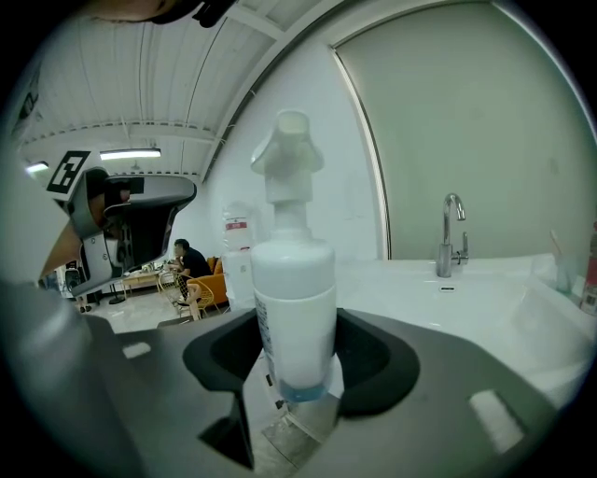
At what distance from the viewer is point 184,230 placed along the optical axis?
117.34 inches

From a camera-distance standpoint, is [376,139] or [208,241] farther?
[208,241]

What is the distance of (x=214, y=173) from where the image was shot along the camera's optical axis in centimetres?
260.3

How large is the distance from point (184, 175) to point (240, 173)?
9.555 feet

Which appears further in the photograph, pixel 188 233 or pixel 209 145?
pixel 188 233

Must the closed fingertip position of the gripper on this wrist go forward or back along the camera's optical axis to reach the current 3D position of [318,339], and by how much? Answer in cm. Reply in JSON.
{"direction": "back", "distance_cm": 2.7}

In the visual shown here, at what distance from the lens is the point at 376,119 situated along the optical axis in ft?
1.917

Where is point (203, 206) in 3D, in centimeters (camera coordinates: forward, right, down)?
(331.7, -256.2, -86.8)

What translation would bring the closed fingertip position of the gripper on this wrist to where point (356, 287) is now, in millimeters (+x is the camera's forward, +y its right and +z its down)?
(424, 241, 142)

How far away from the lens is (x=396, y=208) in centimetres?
60.5

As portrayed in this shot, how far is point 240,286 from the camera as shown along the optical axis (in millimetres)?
1198

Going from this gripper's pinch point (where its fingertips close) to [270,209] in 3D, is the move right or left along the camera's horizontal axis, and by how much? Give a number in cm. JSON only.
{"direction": "left", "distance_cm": 22.0}

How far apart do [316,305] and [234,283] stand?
4.227ft

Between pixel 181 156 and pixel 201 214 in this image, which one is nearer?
pixel 181 156

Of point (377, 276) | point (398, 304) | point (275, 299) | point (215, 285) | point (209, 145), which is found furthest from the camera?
point (209, 145)

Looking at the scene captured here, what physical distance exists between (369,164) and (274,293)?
0.690m

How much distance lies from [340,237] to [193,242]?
3.792m

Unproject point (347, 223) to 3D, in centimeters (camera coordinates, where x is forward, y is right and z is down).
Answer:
(65.3, 23.2, -7.4)

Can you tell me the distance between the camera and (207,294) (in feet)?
4.183

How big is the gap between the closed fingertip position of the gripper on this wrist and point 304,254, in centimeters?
5.7

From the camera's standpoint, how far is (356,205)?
0.611 metres

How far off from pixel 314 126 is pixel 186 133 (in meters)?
2.296

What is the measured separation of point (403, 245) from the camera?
601 millimetres

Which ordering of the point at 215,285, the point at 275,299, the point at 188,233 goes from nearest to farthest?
the point at 275,299 < the point at 215,285 < the point at 188,233

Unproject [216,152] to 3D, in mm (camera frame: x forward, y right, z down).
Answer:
(2319, -1643, -1727)

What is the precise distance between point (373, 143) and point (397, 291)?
745 millimetres

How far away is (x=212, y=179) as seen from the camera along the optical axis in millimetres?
2734
